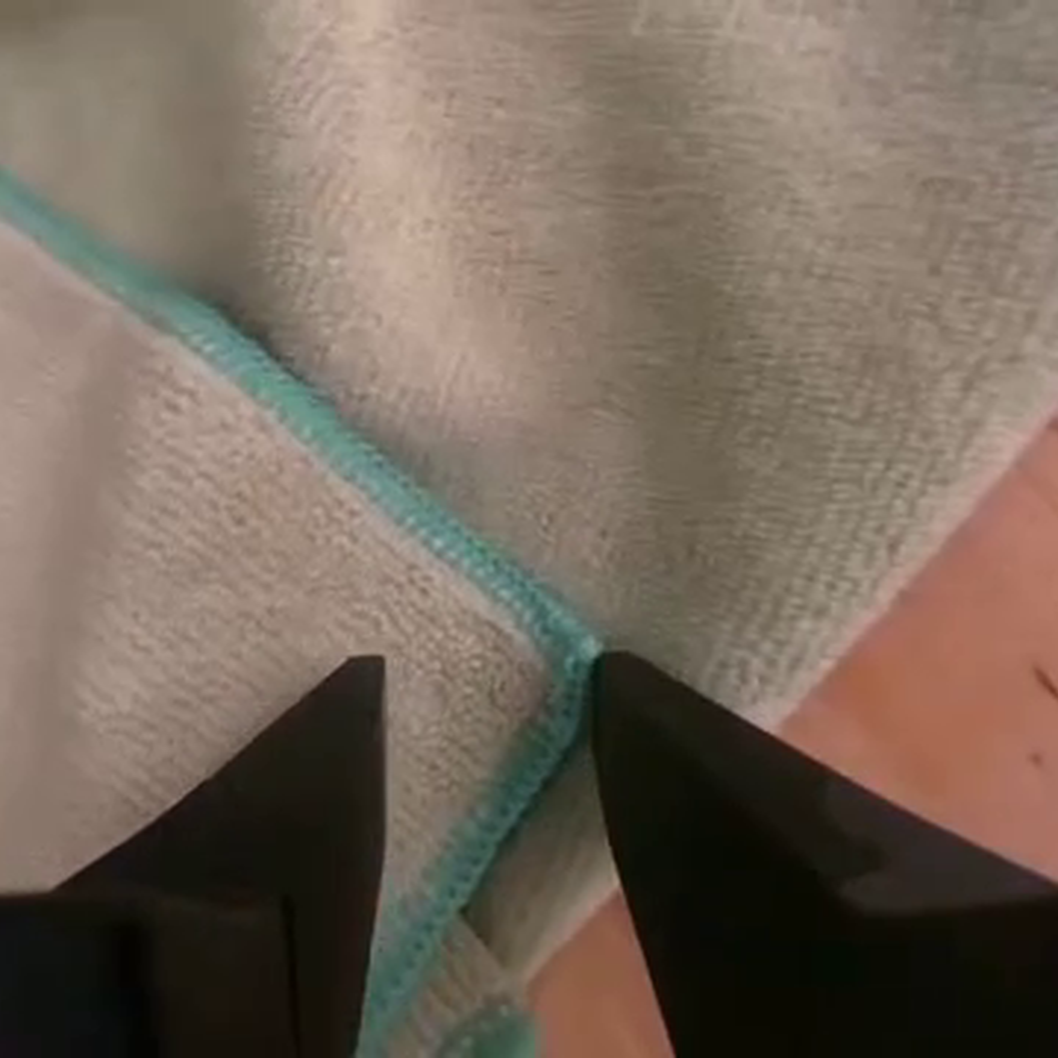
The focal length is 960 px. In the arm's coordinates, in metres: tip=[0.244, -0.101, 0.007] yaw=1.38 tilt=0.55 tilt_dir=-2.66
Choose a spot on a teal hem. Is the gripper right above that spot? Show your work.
Teal hem: pixel (409, 936)
Where the gripper would land: (535, 682)
Error right in the image ≈ -0.017 m
Error up in the image ≈ -0.035 m
Image right, in the arm's axes = (cos(yaw), sin(yaw)) = (cos(1.38), sin(1.38)) = (0.190, 0.982)
Image up, in the arm's axes = (-sin(yaw), cos(yaw)) = (-0.982, 0.190)
Move = error right × image right + error up × image up = -0.017 × (0.190, 0.982) + (-0.035) × (-0.982, 0.190) = (0.031, -0.023) m
New position = tip + move = (0.244, -0.101) + (0.031, -0.023) = (0.275, -0.124) m
Distance to move = √(0.031² + (-0.023)²) = 0.039 m
Lined up (within 0.02 m)? 0.039 ≥ 0.02, so no
